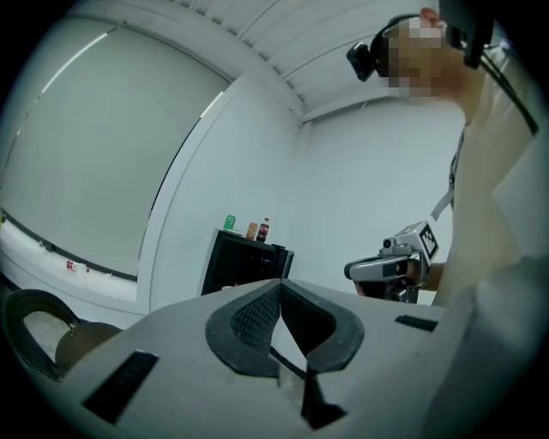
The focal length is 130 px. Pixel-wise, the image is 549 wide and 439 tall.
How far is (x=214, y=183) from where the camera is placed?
90.8cm

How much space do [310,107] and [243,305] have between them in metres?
2.231

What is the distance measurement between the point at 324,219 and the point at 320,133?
112.4 cm

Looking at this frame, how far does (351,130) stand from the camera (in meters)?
1.128

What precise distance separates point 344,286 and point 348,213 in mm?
550

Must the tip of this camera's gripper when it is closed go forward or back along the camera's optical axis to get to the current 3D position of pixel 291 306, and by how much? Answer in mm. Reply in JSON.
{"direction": "back", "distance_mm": 23}

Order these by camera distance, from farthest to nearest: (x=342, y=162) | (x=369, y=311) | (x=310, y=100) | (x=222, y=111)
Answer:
(x=310, y=100), (x=342, y=162), (x=222, y=111), (x=369, y=311)

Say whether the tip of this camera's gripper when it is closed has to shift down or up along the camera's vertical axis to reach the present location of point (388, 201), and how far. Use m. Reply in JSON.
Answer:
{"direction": "up", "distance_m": 0.168}

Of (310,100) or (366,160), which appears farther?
(310,100)

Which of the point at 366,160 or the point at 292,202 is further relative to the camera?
the point at 292,202

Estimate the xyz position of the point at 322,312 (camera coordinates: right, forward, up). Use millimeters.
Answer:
(24, 58, -50)

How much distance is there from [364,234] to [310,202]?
21.47 inches

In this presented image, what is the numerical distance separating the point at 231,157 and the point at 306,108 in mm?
1471

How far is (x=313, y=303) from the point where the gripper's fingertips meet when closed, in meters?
0.047

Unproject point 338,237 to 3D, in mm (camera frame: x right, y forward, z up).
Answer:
(470, 932, -154)

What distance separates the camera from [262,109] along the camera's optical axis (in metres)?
1.153

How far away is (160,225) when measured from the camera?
657mm

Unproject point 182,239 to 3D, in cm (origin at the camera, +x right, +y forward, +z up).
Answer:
(-64.9, 76.9, -15.0)

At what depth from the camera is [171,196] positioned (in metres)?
0.692

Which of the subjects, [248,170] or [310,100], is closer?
[248,170]

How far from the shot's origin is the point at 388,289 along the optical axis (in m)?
0.156

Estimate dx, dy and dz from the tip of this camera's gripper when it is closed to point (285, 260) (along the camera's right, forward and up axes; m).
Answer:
(0.039, 0.609, -0.190)

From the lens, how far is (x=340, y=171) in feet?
3.550

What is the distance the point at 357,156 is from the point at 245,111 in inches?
44.61

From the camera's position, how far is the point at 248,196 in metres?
1.123

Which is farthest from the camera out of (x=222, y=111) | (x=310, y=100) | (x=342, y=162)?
(x=310, y=100)

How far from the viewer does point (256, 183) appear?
1172 millimetres
